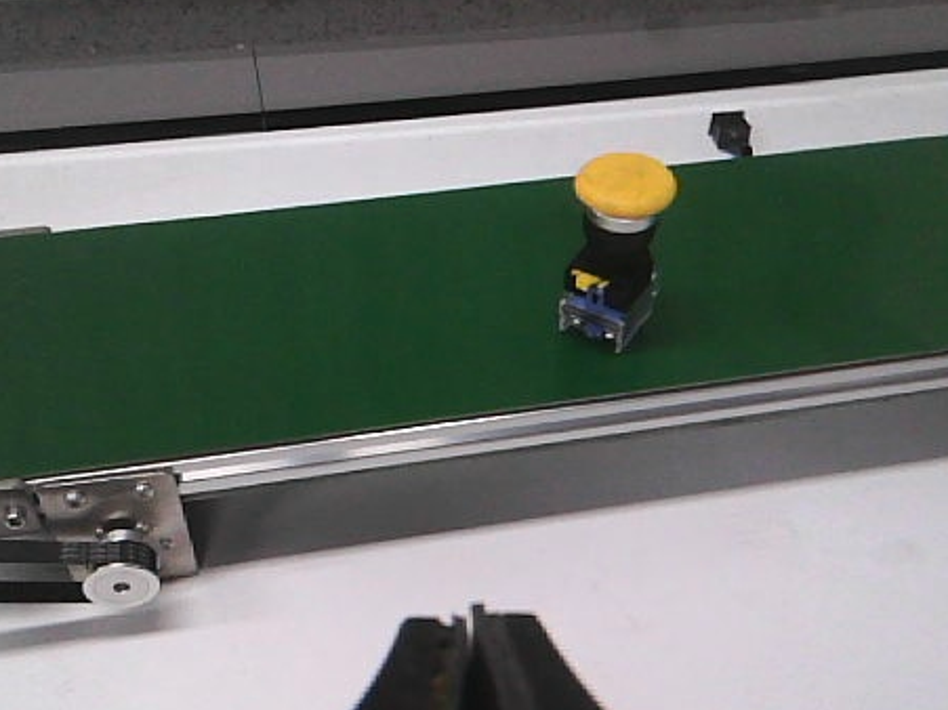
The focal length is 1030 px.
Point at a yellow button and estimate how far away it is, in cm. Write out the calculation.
Position in the image: (633, 188)
Edge pixels: (574, 185), (675, 185)
Apparent span = 675 - 574 = 101 px
Real span ≈ 3.7 cm
Depth = focal length · real span / apparent span = 1030 · 3.7 / 101 = 37.7 cm
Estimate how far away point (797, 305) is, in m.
0.45
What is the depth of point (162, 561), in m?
0.42
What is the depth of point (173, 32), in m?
0.60
